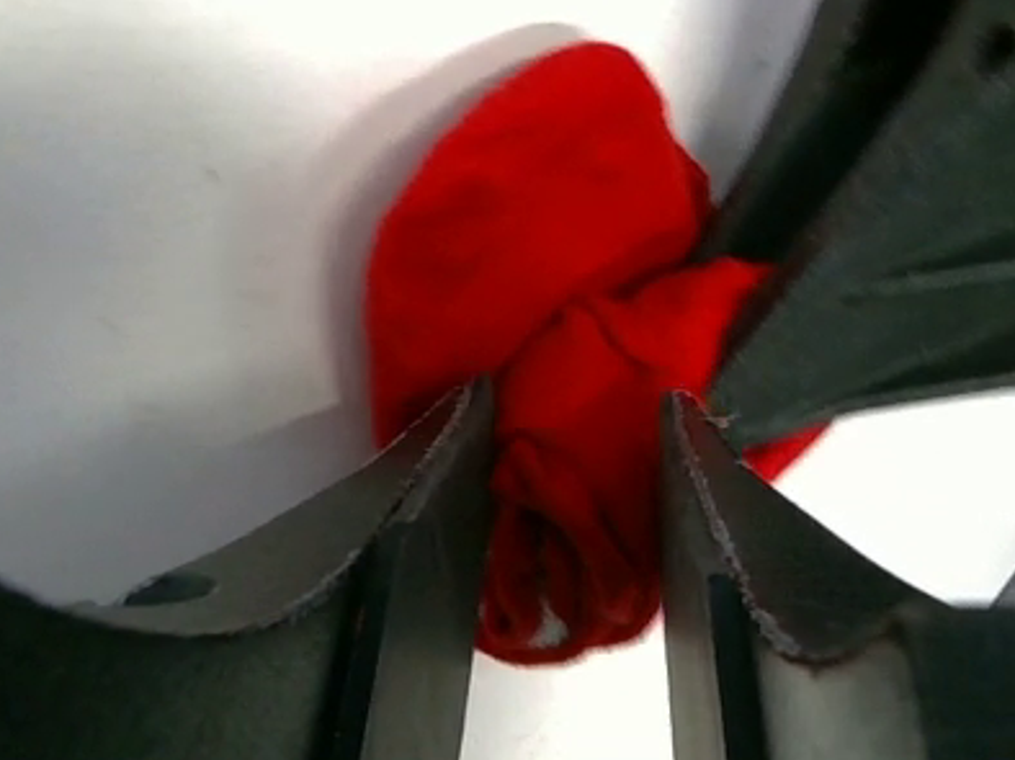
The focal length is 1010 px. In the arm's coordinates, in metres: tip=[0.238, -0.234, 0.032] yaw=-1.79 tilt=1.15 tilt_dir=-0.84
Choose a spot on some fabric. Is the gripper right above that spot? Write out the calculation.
Fabric: pixel (568, 413)
Where the gripper would land: (555, 407)
Error right in the image: about 0.001 m
Error up in the image: about -0.001 m
Image right, in the arm's axes = (cos(yaw), sin(yaw)) = (cos(-1.79), sin(-1.79)) = (-0.217, -0.976)
Image up, in the arm's axes = (-sin(yaw), cos(yaw)) = (0.976, -0.217)
Move = error right * image right + error up * image up = 0.001 * (-0.217, -0.976) + (-0.001) * (0.976, -0.217) = (-0.001, -0.001) m
Target = tip + move = (0.238, -0.234) + (-0.001, -0.001) = (0.237, -0.235) m
Distance to move = sqrt((-0.001)^2 + (-0.001)^2) = 0.001 m
Lined up (within 0.02 m)? 0.001 < 0.02, so yes
